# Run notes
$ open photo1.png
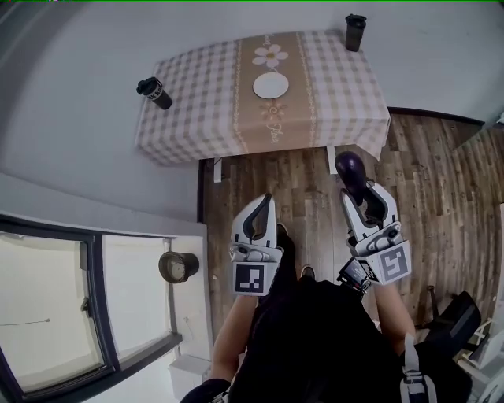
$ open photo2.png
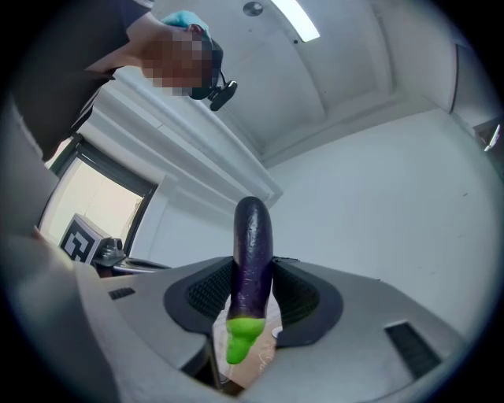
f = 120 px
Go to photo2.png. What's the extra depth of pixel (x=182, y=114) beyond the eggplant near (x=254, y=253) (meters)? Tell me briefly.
Subtracting the depth of the eggplant near (x=254, y=253) from that of pixel (x=182, y=114) gives 0.551 m.
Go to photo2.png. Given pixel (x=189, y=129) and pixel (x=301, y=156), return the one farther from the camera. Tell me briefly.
Of the pair pixel (x=189, y=129) and pixel (x=301, y=156), the one farther out is pixel (x=301, y=156).
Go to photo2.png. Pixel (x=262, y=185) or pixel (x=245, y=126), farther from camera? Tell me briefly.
Of pixel (x=262, y=185) and pixel (x=245, y=126), the camera is farther from pixel (x=245, y=126).
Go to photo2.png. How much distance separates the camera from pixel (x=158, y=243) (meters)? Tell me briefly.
From the lens, pixel (x=158, y=243) is about 0.704 m away.
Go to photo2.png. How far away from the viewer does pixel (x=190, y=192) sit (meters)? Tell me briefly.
The z-distance from the camera to pixel (x=190, y=192) is 1.058 m.
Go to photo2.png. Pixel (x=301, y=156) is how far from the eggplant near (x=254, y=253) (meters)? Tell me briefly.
Pixel (x=301, y=156) lies at a distance from the eggplant near (x=254, y=253) of about 1.648 m.
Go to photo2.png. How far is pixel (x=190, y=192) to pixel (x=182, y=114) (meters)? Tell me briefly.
Measured point to point, pixel (x=190, y=192) and pixel (x=182, y=114) are 0.664 m apart.
